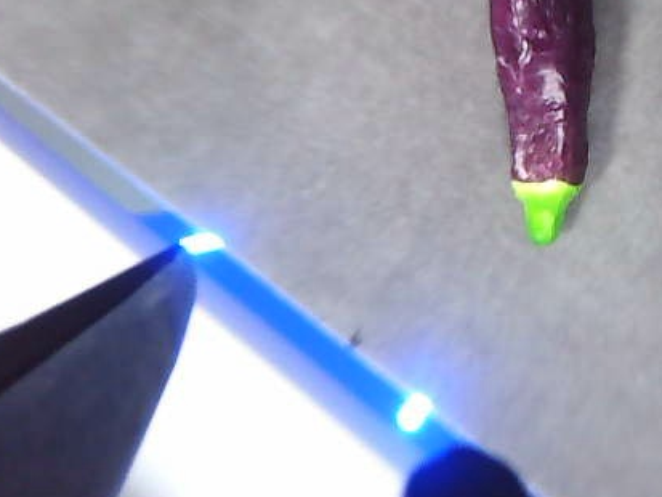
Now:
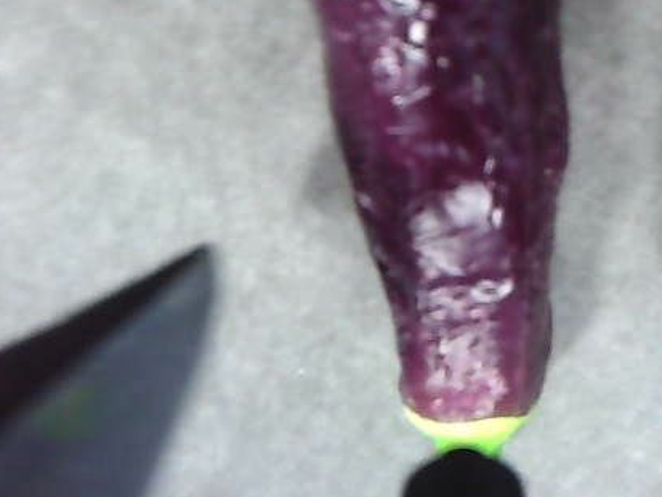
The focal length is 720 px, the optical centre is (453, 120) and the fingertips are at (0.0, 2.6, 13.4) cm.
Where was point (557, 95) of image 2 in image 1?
[589, 25]
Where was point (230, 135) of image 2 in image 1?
[430, 64]
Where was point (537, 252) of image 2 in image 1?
[578, 88]
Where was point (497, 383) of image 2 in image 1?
[557, 161]
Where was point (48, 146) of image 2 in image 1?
[338, 73]
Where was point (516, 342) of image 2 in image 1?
[567, 138]
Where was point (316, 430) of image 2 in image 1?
[460, 230]
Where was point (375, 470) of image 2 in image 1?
[491, 255]
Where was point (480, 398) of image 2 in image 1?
[548, 168]
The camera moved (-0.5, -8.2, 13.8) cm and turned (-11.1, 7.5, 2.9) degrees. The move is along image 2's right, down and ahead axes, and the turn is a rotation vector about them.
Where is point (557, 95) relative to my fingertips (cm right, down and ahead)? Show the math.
Match in image 1: (589, 25)
Lens distortion: small
Corrected for the turn = (589, 25) rotated by (11.1, -7.5, -2.9) degrees = (488, -125)
Disparity in y = -125 − 95 = -220 px
Pixels from centre = -125 − 120 = -245 px
Depth = (focal length × move down − pixels from centre × move ahead) / disparity = (720 × (-8.2) − (-245) × 13.8) / (-220) = (-5904 − (-3381)) / (-220) = -2523 / (-220) = 11.5 cm
Right of the camera = (x − centre x) × depth / focal length = (557 − 453) × 11.5 / 720 = 1.7 cm
Down from the camera = (y − centre y) × depth / focal length = (95 − 120) × 11.5 / 720 = -0.4 cm
From the fingertips = (right, down, depth) − fingertips = (1.7, -0.4, 11.5) − (0.0, 2.6, 13.4) = (1.7, -3.0, -1.9) cm
Between the fingers? no
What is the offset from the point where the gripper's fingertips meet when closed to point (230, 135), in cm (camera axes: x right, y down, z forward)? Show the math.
Match in image 1: (430, 64)
Lens distortion: small
Corrected for the turn = (430, 64) rotated by (11.1, -7.5, -2.9) degrees = (325, -78)
Disparity in y = -78 − 135 = -213 px
Pixels from centre = -78 − 120 = -198 px
Depth = (focal length × move down − pixels from centre × move ahead) / disparity = (720 × (-8.2) − (-198) × 13.8) / (-213) = (-5904 − (-2732.4)) / (-213) = -3171.6 / (-213) = 14.9 cm
Right of the camera = (x − centre x) × depth / focal length = (230 − 453) × 14.9 / 720 = -4.6 cm
Down from the camera = (y − centre y) × depth / focal length = (135 − 120) × 14.9 / 720 = 0.3 cm
From the fingertips = (right, down, depth) − fingertips = (-4.6, 0.3, 14.9) − (0.0, 2.6, 13.4) = (-4.6, -2.3, 1.5) cm
Between the fingers? no
